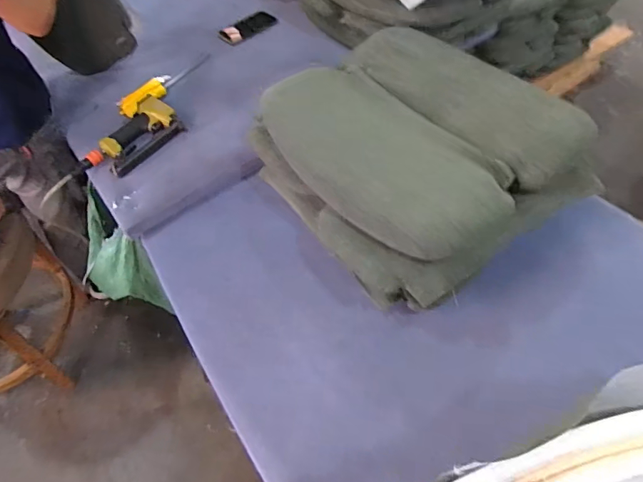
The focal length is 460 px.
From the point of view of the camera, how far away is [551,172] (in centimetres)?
74.3

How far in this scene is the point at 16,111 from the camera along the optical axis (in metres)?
0.825

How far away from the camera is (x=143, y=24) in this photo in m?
1.077

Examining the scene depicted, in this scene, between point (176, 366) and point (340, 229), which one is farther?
point (176, 366)

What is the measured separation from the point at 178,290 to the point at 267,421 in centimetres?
26.0

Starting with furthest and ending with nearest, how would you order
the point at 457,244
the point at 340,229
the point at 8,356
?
the point at 8,356 → the point at 340,229 → the point at 457,244

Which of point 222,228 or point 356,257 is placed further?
point 222,228

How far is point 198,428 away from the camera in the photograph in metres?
1.435

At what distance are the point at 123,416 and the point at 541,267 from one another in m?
1.265

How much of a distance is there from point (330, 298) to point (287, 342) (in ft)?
0.333

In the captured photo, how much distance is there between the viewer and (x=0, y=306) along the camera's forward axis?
41.77 inches

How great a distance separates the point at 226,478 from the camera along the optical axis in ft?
4.541

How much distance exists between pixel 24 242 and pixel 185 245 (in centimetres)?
55.8

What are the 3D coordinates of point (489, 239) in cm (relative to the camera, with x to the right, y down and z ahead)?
(23.8, -0.5, 70.4)

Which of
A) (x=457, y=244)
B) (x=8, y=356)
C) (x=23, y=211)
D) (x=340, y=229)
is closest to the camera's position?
(x=457, y=244)

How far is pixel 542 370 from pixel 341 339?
0.292m

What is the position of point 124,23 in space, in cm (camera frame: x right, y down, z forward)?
(-48.5, -53.3, 103.9)

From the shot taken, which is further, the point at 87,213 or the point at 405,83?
the point at 87,213

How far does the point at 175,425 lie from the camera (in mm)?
1435

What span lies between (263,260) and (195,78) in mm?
545

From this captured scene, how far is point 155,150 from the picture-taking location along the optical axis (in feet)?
3.101

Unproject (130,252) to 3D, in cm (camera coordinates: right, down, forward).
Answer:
(-45.0, 2.6, 104.8)

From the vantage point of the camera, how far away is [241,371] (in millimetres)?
748
